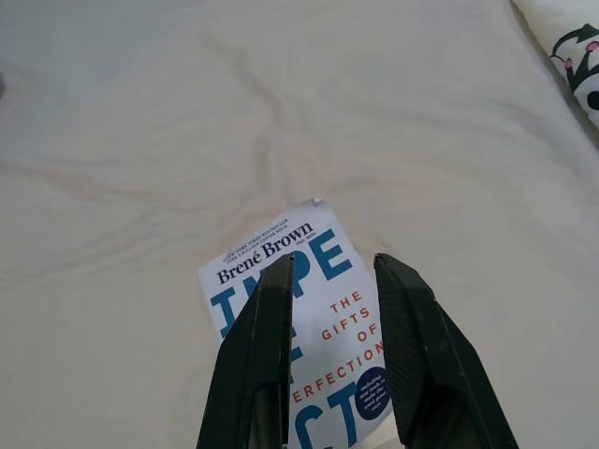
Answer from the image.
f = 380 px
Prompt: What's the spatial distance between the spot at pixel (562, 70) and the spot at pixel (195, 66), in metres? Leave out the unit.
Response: 0.456

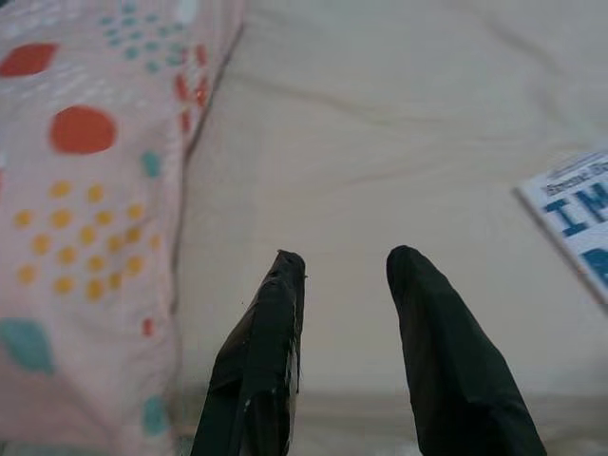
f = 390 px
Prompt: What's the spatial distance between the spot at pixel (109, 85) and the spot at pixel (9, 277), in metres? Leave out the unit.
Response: 0.203

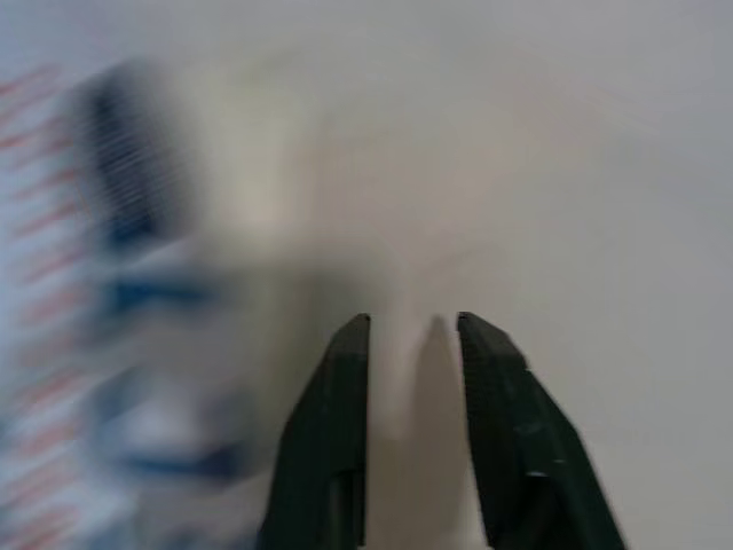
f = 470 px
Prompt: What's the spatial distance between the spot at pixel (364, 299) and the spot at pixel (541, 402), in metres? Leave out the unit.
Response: 0.052

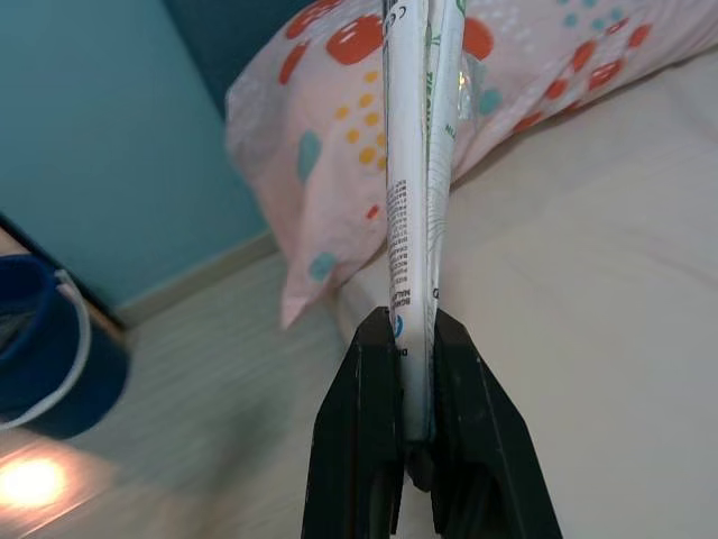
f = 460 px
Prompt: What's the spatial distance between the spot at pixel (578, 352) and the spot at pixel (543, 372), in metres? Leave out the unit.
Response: 0.032

